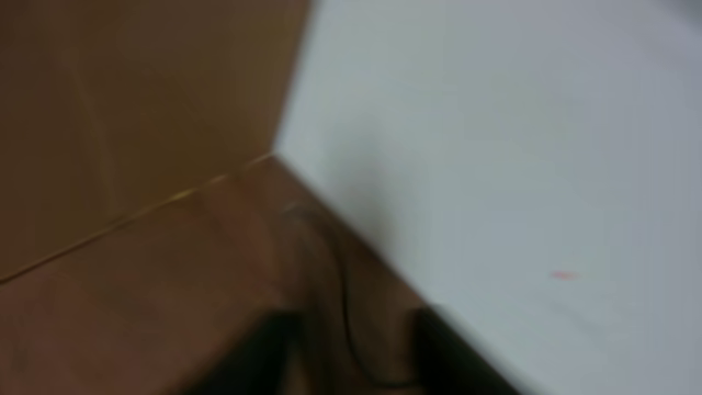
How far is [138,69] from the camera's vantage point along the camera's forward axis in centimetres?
27.7

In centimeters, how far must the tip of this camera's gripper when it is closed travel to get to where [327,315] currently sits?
32.6

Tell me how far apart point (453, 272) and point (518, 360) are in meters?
0.128

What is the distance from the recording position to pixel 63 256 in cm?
34.0

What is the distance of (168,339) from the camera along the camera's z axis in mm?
332

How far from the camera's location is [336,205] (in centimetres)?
49.7

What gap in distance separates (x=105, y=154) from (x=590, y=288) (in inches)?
17.71

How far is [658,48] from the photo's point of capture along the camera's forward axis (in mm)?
228

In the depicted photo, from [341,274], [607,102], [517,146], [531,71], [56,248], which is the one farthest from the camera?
[341,274]

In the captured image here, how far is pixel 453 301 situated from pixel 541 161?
212mm

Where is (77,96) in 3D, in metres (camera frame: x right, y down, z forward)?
(-0.200, -0.074, 0.255)

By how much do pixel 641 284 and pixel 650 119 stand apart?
141mm

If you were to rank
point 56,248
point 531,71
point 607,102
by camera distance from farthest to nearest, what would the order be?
1. point 56,248
2. point 531,71
3. point 607,102

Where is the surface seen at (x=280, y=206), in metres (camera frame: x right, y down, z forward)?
(-0.097, 0.011, 0.469)

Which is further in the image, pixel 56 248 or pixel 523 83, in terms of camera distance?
pixel 56 248

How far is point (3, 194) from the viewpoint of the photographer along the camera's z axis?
0.265 meters

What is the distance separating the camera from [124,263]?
0.356 m

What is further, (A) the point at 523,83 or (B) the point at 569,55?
(A) the point at 523,83

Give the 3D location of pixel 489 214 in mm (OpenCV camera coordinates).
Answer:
(136, 16, 355)

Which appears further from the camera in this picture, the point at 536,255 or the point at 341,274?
the point at 341,274

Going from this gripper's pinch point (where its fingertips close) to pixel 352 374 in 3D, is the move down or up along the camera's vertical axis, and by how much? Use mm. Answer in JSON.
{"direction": "down", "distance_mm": 153}

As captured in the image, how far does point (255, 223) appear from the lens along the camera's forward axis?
17.35 inches

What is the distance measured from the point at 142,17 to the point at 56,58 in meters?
0.061

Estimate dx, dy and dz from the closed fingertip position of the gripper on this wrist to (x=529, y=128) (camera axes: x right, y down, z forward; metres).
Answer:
(0.148, -0.092, 0.202)

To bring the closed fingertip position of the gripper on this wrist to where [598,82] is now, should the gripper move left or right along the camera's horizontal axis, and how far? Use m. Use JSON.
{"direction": "right", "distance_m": 0.177}

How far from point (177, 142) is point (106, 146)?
0.221 ft

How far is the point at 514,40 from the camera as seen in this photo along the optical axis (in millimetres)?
276
